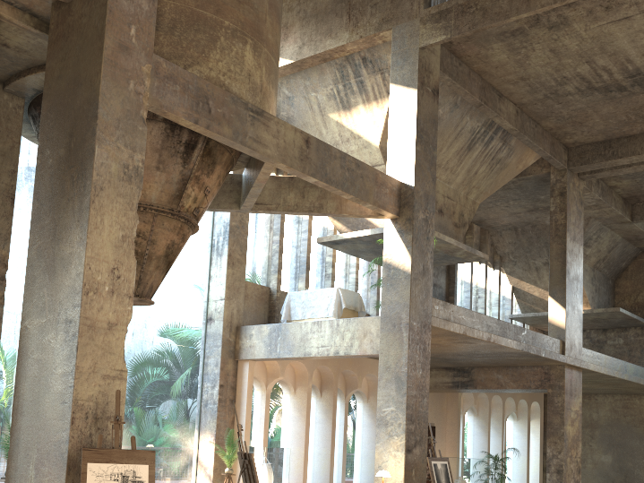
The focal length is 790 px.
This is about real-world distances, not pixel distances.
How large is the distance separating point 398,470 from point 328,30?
28.6 ft

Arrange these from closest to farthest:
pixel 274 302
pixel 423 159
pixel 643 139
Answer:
pixel 423 159 < pixel 274 302 < pixel 643 139

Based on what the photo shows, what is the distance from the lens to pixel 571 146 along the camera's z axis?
20.3m

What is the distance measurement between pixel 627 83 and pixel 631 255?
1196cm

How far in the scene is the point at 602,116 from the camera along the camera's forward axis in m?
18.5

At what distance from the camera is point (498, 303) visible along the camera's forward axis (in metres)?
26.1

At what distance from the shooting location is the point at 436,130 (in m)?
14.9

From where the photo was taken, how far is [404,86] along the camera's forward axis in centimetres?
1469

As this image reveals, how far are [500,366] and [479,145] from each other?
560 cm

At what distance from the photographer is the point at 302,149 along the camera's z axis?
478 inches

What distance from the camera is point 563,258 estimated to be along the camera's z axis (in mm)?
19707

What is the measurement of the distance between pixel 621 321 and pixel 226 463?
16202 mm

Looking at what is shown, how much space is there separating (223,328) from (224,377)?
1026 mm

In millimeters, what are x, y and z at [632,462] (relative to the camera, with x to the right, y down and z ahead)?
(10558, 7474, 26024)

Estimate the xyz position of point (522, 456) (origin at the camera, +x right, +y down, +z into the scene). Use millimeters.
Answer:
(6872, 7321, 26254)

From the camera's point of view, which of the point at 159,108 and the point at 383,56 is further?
the point at 383,56

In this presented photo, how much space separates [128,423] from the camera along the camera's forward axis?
53.3 m

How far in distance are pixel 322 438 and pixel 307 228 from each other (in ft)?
16.3

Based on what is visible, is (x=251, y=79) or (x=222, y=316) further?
(x=222, y=316)

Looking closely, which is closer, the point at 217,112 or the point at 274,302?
the point at 217,112

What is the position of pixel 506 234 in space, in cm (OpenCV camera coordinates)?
(600, -21, 2586)

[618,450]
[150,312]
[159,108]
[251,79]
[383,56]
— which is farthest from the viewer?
[150,312]

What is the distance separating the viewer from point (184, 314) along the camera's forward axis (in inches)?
2381
